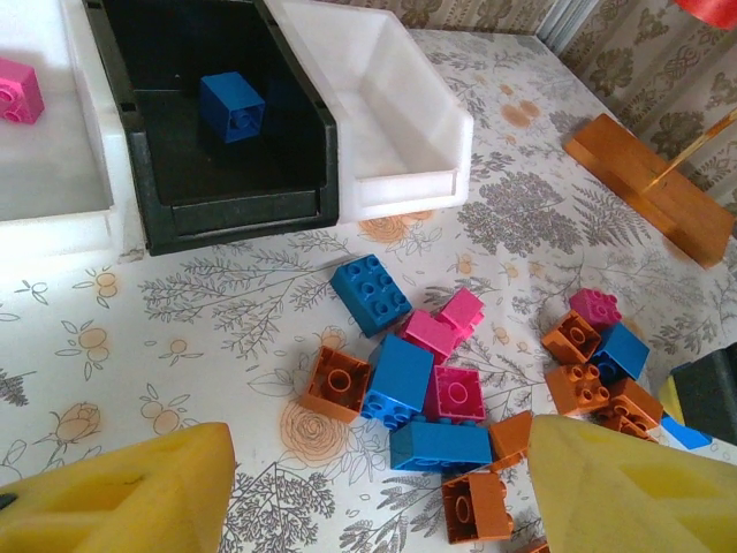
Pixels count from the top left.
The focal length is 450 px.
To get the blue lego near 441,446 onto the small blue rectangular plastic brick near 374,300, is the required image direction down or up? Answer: Up.
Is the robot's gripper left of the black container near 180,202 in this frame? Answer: No.
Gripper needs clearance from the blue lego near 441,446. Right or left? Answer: Left.
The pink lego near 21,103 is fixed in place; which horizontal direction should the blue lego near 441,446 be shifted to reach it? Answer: Left.
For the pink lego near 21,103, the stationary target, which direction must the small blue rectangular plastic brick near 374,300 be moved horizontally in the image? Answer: Left.
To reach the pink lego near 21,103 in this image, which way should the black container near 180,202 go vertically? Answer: Up.
